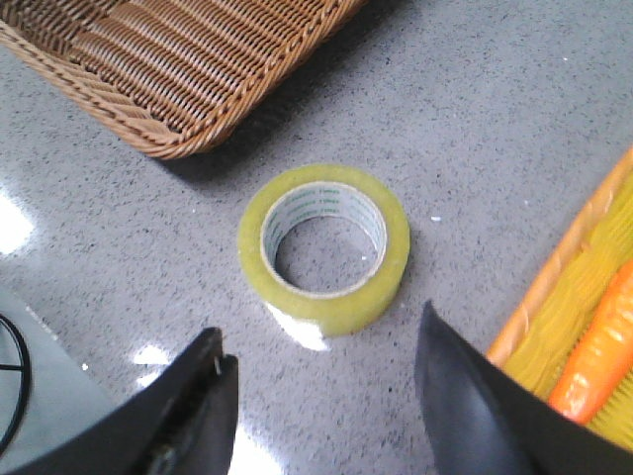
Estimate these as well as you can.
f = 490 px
Operator: If detections are sorted by top-left-origin y in descending order, which comes first, the toy carrot or the yellow tape roll? Answer in JSON.
Robot: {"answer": "the toy carrot"}
Operator: Should a centred tool travel away from or towards the left side of the frame to grab the toy carrot? Answer in JSON.
Robot: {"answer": "away from"}
Operator: If you trim the photo inward from its right edge, which gets cut off first, the yellow tape roll or the toy carrot? Answer in JSON.
Robot: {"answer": "the toy carrot"}
